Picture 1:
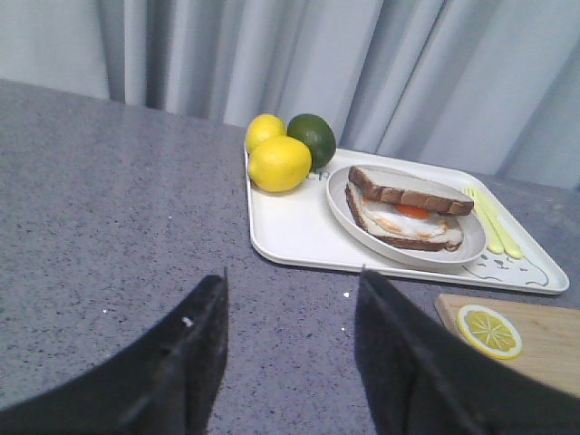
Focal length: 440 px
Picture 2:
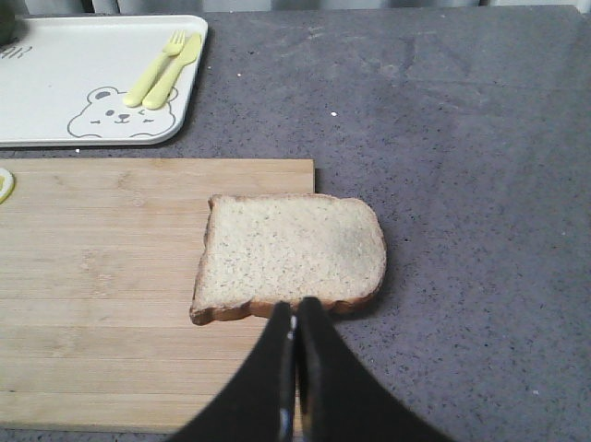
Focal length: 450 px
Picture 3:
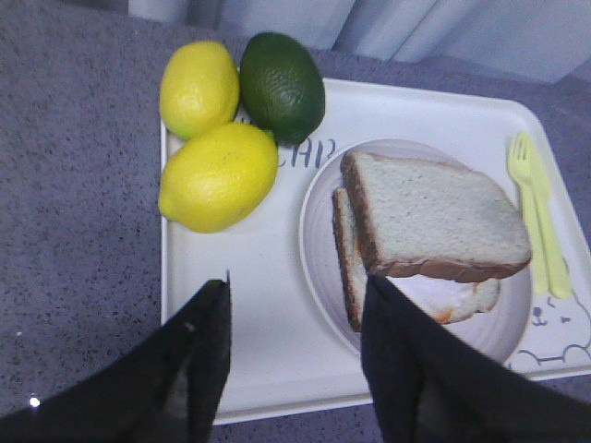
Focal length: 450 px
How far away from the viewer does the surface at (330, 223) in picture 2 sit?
The depth is 35.5 centimetres.
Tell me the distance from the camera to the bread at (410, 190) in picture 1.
Close to 50.1 centimetres.
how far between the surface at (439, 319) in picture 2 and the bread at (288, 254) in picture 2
About 11.9 centimetres, straight-line.
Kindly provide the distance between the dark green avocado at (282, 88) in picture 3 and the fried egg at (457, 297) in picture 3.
About 20.7 centimetres.
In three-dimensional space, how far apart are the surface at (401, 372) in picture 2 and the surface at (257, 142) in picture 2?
I get 26.6 centimetres.
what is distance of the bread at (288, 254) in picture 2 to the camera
Around 33.8 centimetres.
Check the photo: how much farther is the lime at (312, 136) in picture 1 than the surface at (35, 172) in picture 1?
It's 11.6 centimetres deeper.
